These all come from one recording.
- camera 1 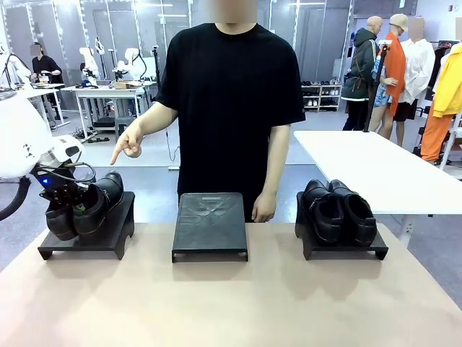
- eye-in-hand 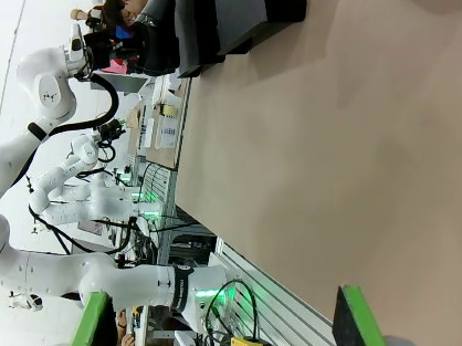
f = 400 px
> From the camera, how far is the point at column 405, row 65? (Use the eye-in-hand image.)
about 35.9 centimetres
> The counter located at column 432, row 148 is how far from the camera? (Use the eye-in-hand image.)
about 31.7 centimetres
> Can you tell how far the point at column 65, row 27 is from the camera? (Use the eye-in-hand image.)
about 474.2 centimetres
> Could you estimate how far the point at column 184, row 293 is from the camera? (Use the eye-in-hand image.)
about 101.4 centimetres
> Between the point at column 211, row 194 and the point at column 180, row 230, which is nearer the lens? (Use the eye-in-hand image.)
the point at column 211, row 194
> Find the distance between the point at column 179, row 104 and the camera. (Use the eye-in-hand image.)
about 203.1 centimetres
